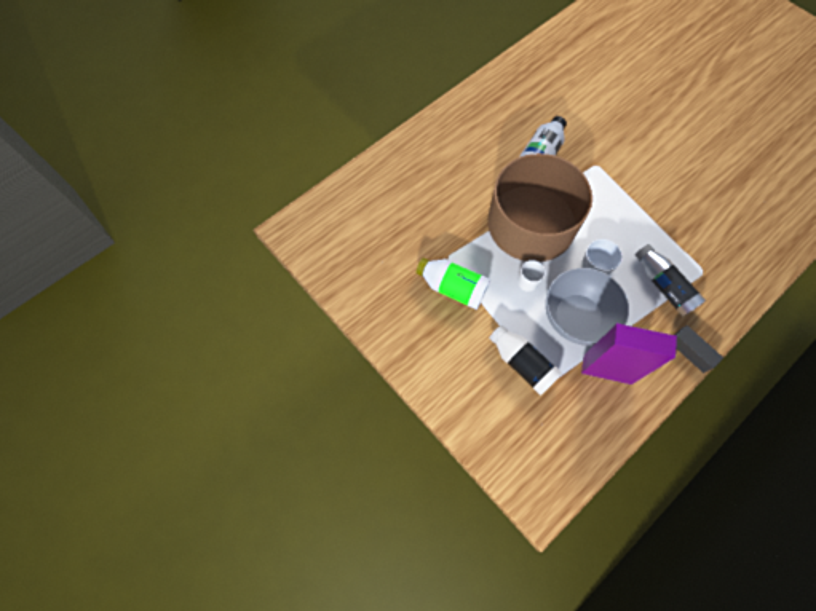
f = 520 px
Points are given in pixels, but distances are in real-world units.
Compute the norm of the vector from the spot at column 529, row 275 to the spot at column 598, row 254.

13.1 centimeters

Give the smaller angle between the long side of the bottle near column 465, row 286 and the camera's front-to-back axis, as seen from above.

61 degrees

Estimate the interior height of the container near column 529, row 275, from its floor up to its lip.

3.7 centimeters

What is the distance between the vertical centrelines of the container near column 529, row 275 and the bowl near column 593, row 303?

10.1 centimeters

